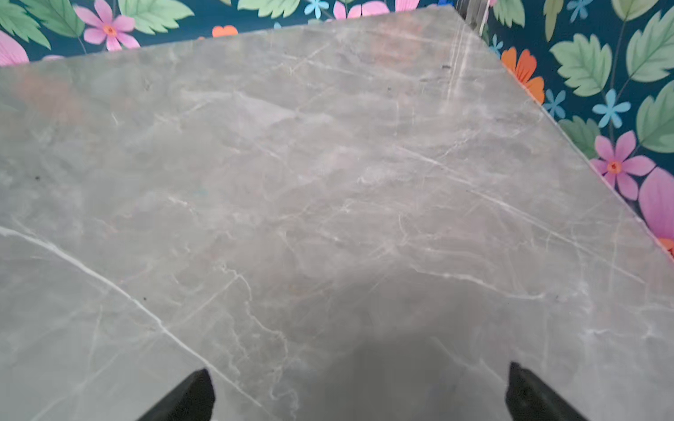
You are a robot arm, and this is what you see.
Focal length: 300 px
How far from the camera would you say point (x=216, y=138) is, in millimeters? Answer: roughly 278 mm
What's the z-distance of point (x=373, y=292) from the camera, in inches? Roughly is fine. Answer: roughly 7 in
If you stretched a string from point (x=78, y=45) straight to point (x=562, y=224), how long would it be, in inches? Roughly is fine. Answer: roughly 22 in
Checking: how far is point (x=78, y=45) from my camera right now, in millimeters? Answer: roughly 400 mm
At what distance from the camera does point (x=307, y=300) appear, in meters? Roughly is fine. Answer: roughly 0.19 m
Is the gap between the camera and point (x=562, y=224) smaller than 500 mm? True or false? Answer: true
